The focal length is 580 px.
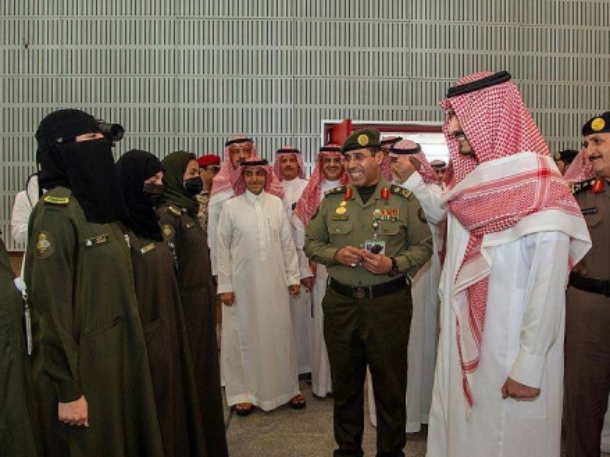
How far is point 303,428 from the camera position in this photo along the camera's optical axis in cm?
418

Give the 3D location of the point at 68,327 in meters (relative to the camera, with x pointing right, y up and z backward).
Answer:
(-0.84, -0.35, -2.14)

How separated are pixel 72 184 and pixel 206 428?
1.77 m

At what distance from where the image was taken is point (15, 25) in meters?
7.29

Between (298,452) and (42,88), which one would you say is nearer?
(298,452)

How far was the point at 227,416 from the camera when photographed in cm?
453

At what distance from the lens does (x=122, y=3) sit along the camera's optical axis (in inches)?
283

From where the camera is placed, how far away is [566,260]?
2.02 m

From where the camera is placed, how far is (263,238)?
4.63 meters

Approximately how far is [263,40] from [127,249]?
17.6 feet

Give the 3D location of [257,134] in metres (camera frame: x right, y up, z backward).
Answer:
(-0.58, 1.18, -7.27)

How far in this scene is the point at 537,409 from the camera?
2049 millimetres

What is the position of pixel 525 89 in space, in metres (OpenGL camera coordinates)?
(2.85, 1.79, -7.27)

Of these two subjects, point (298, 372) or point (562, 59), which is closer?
point (298, 372)

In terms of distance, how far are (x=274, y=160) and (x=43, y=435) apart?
535cm

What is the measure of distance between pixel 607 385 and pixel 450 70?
5.17 metres

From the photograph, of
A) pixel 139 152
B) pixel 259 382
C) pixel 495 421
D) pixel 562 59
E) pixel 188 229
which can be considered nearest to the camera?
pixel 495 421

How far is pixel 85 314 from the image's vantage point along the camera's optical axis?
2.22 metres

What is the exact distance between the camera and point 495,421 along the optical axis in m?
2.07

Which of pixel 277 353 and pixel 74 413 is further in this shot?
pixel 277 353

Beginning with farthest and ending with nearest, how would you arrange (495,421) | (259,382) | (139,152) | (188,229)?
(259,382) → (188,229) → (139,152) → (495,421)

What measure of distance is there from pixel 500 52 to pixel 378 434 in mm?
5689

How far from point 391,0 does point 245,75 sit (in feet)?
6.73
